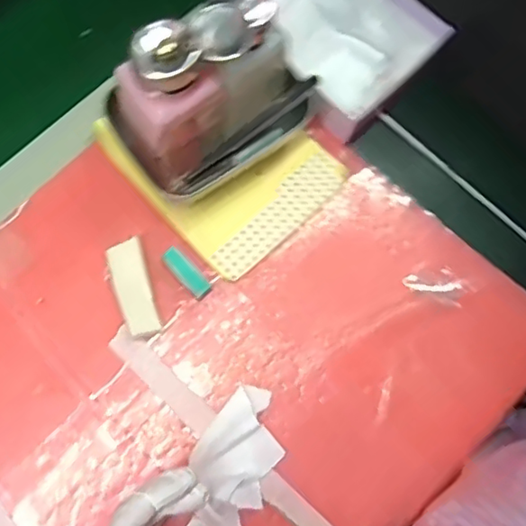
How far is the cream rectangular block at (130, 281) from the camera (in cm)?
40.8
